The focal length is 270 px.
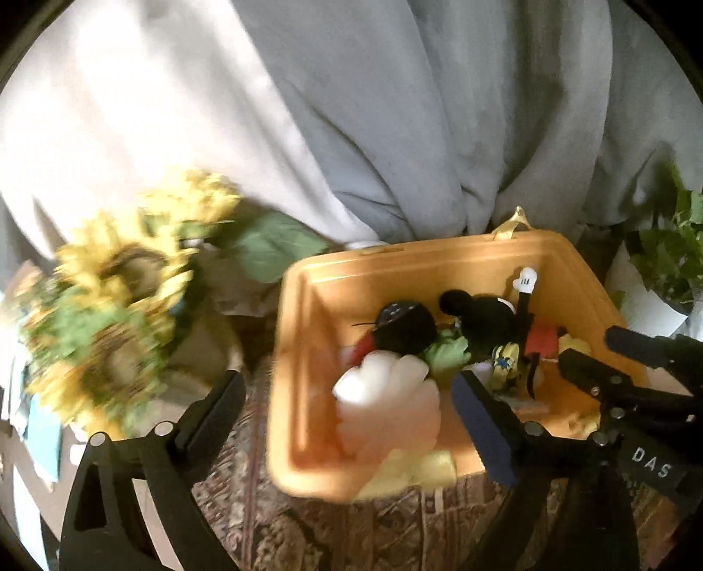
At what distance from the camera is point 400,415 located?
7.83 inches

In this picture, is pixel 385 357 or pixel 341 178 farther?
pixel 341 178

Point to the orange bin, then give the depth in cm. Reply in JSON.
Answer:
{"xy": [444, 259], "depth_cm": 23.9}

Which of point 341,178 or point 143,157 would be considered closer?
point 143,157

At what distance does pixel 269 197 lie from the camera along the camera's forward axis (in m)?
0.25

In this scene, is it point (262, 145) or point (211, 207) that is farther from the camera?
point (262, 145)

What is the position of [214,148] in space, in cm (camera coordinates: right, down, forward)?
(-12.2, -13.6, 19.6)

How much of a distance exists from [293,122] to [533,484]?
34.5 centimetres

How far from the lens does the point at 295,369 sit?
0.601 ft

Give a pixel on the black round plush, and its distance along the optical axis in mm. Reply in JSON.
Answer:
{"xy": [407, 327], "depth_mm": 241}

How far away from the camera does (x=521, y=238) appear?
0.743ft

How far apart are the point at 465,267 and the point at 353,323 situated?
133mm

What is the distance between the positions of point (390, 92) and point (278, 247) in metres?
0.17

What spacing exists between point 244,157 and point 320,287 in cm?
14.6

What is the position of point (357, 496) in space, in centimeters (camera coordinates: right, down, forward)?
(0.5, 10.8, 11.9)

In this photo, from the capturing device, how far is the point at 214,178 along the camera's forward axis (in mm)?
209

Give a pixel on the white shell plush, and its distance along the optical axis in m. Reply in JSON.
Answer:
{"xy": [389, 411], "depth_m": 0.202}

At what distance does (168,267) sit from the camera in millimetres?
144

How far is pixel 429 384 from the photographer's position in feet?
0.69

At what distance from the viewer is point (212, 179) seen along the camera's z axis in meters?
0.21
